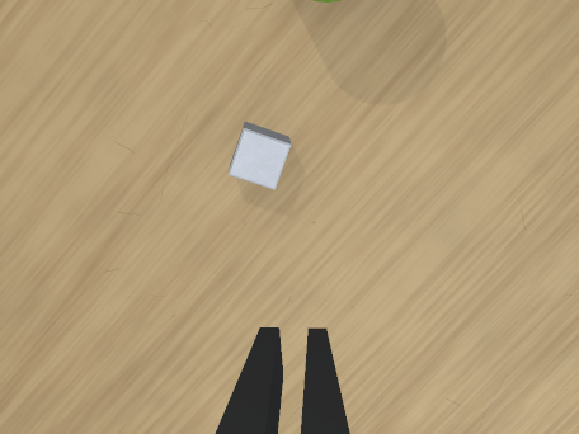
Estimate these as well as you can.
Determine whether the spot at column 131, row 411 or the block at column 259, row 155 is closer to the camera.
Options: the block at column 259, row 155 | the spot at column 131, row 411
the block at column 259, row 155
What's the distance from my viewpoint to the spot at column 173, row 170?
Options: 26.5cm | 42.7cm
42.7cm
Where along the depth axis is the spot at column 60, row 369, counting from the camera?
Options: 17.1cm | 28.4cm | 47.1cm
47.1cm
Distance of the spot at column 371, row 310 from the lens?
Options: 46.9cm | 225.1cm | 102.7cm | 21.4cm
46.9cm
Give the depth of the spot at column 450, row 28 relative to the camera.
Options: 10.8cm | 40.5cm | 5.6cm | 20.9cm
40.5cm
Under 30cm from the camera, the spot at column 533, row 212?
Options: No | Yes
No
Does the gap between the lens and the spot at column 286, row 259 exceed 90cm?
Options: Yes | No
No
